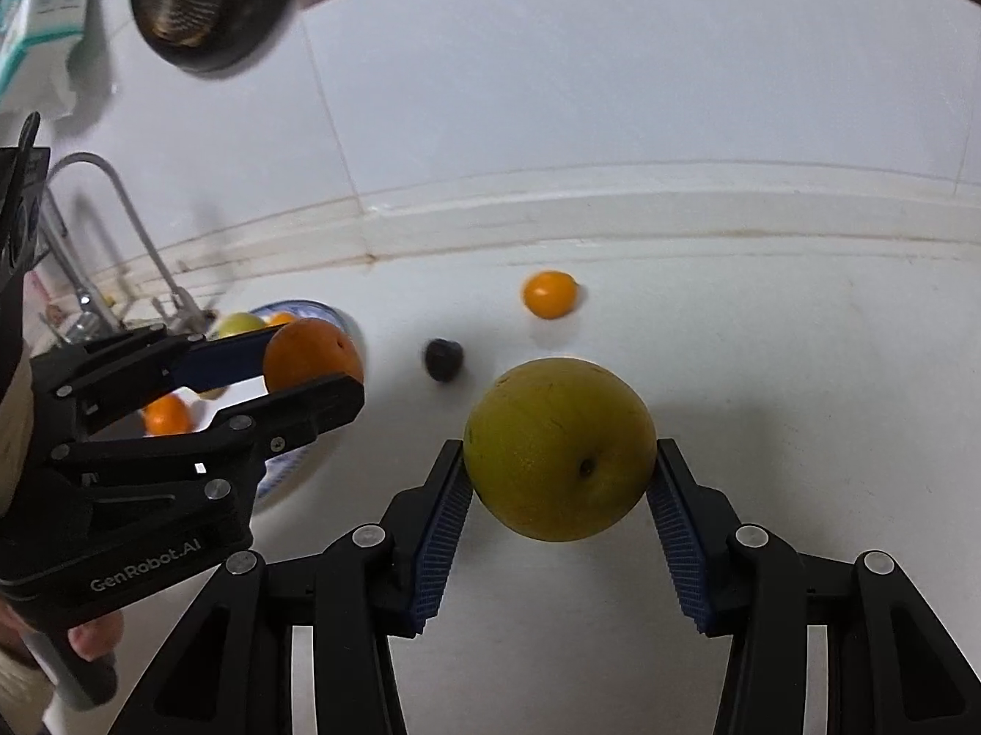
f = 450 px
Edge to edge, the big yellow pear-like fruit at (558, 444) spans 4.5 cm.
